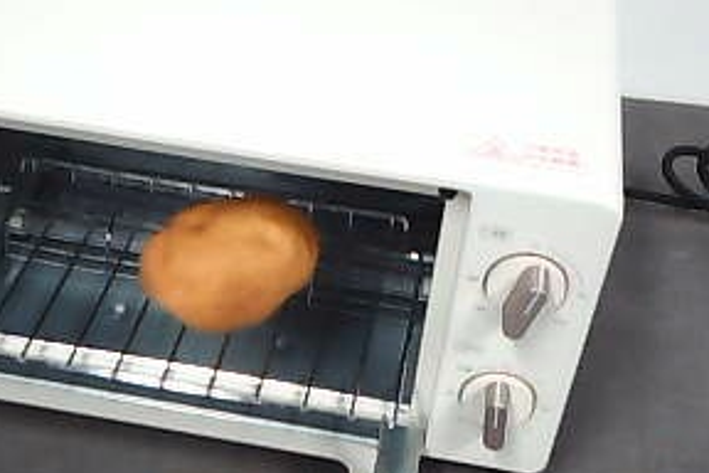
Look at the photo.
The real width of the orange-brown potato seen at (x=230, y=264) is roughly 0.086 m.
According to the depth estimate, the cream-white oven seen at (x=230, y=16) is 0.549 m from the camera.
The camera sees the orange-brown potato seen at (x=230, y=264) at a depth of 0.518 m.
